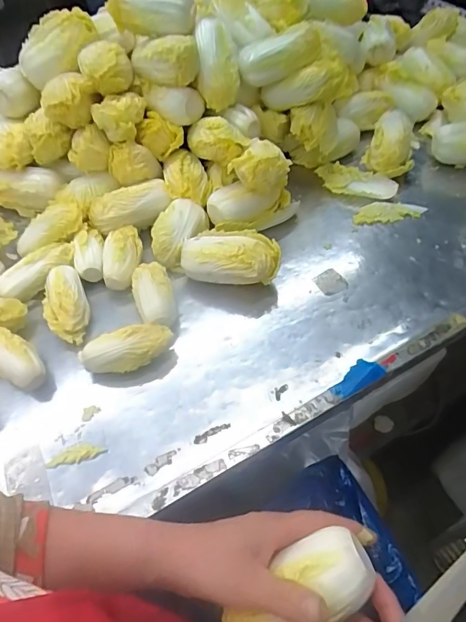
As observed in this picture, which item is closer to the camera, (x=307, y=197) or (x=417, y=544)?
(x=307, y=197)

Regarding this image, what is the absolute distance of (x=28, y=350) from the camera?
1.774 ft

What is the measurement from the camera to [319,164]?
0.795 meters

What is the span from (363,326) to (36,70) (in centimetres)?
66.6

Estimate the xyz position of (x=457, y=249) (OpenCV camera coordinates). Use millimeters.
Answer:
(354, -97, 670)

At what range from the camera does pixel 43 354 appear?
0.582m

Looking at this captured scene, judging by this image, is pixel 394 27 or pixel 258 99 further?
pixel 394 27

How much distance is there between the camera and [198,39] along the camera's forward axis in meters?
0.648

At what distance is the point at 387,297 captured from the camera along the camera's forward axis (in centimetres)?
62.4

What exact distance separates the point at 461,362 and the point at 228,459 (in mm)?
922

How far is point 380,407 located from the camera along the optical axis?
1.089 meters

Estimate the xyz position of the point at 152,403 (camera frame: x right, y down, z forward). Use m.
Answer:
(-0.101, 0.116, 0.533)

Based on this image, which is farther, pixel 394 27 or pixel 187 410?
pixel 394 27

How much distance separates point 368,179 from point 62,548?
0.720 m

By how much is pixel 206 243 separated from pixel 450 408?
2.861 ft

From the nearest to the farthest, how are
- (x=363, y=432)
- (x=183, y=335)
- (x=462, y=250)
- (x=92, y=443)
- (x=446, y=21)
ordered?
(x=92, y=443), (x=183, y=335), (x=462, y=250), (x=446, y=21), (x=363, y=432)

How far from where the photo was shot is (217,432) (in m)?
0.506

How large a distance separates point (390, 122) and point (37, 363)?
70.2cm

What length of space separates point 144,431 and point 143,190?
0.384 m

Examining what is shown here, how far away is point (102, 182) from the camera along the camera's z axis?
0.710m

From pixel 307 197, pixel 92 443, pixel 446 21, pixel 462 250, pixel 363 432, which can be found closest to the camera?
pixel 92 443

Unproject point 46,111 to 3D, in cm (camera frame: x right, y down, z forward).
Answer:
(-29.0, -31.0, 66.2)

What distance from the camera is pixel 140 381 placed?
0.552 metres
